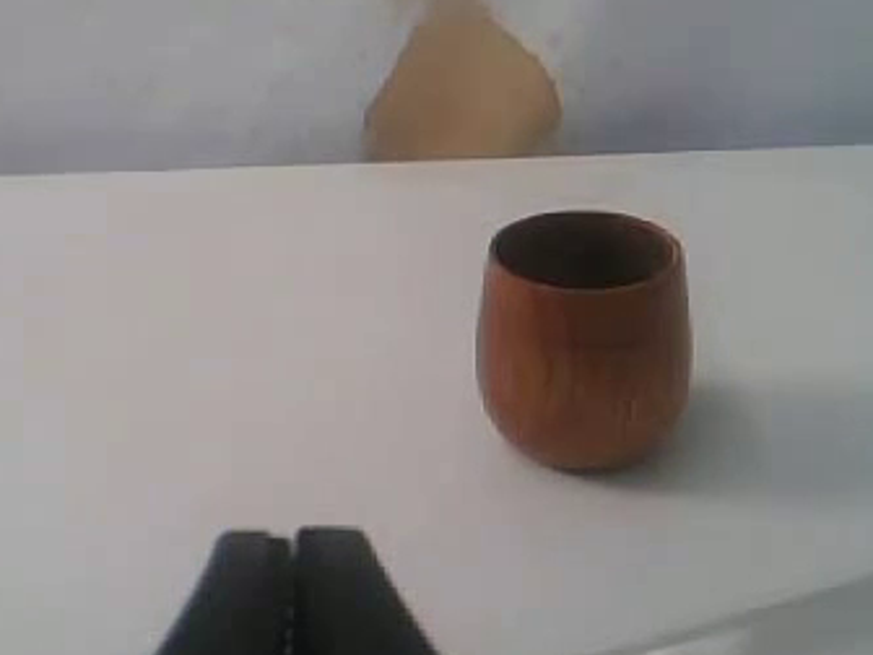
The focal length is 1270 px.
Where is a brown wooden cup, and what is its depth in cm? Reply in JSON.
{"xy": [580, 341], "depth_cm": 41.2}
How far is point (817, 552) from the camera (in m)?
0.408
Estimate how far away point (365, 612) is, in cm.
9.8
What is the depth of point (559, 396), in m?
0.425
